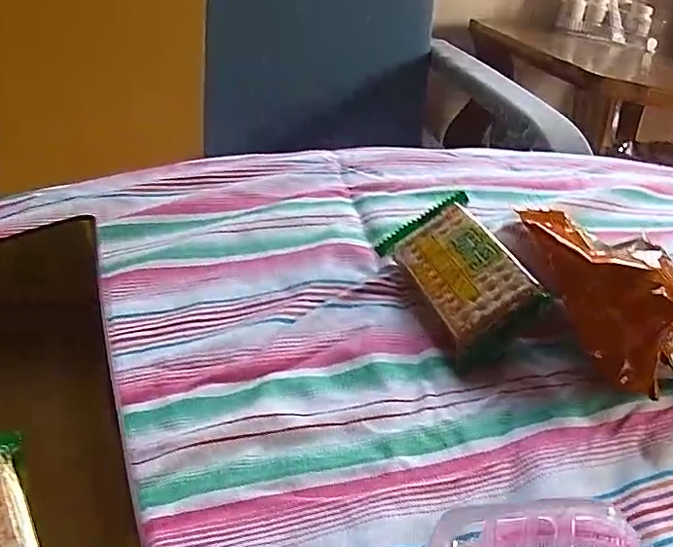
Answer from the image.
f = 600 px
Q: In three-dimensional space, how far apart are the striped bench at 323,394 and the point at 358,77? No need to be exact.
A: 0.81 m
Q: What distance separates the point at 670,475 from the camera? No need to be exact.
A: 0.21 m
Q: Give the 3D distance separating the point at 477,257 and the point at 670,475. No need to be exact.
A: 0.14 m
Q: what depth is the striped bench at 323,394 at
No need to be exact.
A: 0.26 m
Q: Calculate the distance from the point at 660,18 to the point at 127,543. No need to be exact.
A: 1.61 m
